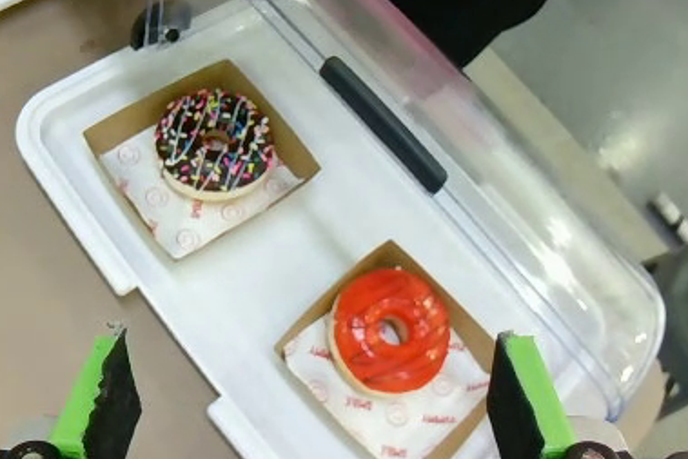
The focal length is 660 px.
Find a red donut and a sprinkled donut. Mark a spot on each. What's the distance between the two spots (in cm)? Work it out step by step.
Red donut: at (393, 300), depth ≈ 47.1 cm
Sprinkled donut: at (215, 144), depth ≈ 50.2 cm
Gap in the image plane ≈ 17.6 cm
Depth gap = 50.2 − 47.1 = 3.1 cm
Distance = √(gap in the image plane² + depth gap²) = √(17.6² + 3.1²) = 17.9 cm
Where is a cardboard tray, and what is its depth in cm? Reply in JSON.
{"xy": [389, 254], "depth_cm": 49.5}
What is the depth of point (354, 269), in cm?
48.3
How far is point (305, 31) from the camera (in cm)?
61.6
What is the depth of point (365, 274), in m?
0.480
